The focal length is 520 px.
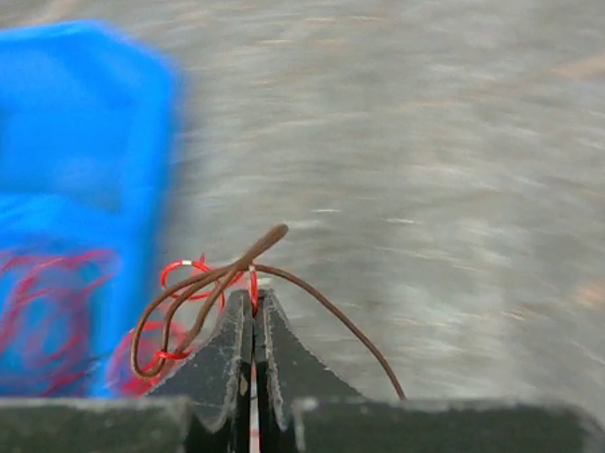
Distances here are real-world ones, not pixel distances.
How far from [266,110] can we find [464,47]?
167 millimetres

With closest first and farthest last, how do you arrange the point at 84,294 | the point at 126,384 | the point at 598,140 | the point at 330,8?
the point at 126,384, the point at 598,140, the point at 84,294, the point at 330,8

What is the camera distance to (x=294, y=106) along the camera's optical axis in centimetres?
44.9

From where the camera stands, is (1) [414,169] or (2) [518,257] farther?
(1) [414,169]

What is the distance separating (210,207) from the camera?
1.435ft

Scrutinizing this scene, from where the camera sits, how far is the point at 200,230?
43.3cm

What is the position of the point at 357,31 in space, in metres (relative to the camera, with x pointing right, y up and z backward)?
(0.046, 0.167, -0.457)

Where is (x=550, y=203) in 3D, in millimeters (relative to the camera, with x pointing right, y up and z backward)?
(175, 16, -383)

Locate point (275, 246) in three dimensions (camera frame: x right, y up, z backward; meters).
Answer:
(-0.022, -0.016, -0.415)

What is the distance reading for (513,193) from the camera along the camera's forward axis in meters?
0.391

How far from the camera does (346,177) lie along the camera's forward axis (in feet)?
1.379

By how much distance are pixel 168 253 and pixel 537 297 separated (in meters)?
0.282

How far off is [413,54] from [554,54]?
0.105m

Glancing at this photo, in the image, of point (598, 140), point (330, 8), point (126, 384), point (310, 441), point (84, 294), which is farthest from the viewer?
point (330, 8)

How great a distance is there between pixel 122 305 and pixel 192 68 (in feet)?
0.773

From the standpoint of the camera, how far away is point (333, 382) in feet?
0.281

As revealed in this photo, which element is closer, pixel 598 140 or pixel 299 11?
pixel 598 140

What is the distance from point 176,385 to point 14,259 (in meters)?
0.446

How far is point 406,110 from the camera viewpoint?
0.426 m

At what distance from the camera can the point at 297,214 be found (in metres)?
0.420

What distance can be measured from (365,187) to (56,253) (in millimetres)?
266

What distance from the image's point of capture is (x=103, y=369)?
354mm

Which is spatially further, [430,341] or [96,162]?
[96,162]
